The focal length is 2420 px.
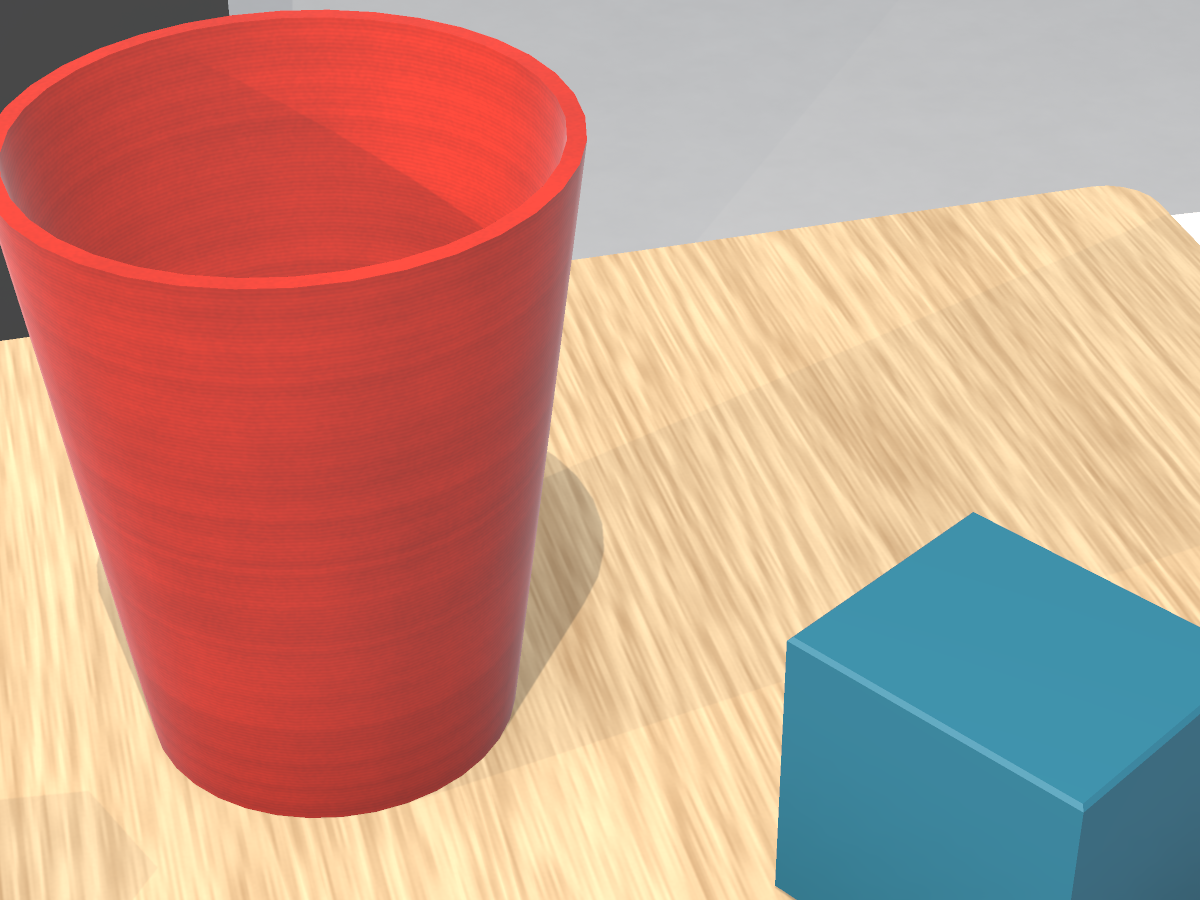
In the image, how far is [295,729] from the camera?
0.385 meters

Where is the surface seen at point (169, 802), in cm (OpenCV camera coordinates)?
(-7.1, 5.9, 40.2)

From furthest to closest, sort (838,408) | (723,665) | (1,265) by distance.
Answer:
(1,265), (838,408), (723,665)

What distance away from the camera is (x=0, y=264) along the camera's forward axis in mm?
1459

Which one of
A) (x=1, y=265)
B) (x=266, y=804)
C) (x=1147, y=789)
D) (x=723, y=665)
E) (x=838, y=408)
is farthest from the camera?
(x=1, y=265)

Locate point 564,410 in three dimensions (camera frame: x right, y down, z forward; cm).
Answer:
(-0.7, -0.8, 49.9)

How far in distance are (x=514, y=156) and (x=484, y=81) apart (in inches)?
0.52

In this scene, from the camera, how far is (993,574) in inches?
14.49

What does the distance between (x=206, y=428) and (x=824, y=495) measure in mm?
164

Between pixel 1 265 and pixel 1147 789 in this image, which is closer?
pixel 1147 789

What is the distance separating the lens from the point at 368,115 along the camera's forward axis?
40.5 cm

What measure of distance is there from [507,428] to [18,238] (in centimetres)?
7.7

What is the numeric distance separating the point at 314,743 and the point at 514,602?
40 mm

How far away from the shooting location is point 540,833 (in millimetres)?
396

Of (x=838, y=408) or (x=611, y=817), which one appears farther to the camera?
(x=838, y=408)

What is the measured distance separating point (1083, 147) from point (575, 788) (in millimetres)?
2085

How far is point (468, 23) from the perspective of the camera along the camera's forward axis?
8.695 feet

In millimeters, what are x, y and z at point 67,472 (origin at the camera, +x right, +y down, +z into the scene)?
(-106, 4, 481)

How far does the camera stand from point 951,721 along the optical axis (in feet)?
1.116

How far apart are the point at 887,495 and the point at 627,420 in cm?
5.7

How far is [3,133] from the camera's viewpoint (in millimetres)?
364

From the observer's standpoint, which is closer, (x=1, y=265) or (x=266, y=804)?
(x=266, y=804)

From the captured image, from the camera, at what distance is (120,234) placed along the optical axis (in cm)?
39.8
